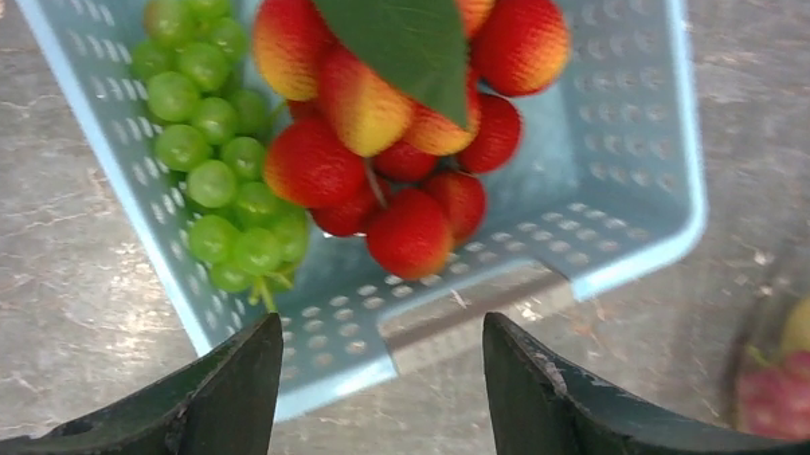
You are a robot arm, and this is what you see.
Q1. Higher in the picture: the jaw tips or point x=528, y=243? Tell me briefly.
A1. In the picture, point x=528, y=243 appears higher than the jaw tips.

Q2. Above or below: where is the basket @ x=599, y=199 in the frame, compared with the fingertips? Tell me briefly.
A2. In the frame, the basket @ x=599, y=199 is above the fingertips.

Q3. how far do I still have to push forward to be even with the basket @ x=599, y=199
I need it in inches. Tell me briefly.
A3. Along the tool axis, the basket @ x=599, y=199 sits beyond the tool tip by 4.4 in.

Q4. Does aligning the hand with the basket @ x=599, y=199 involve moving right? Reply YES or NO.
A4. YES

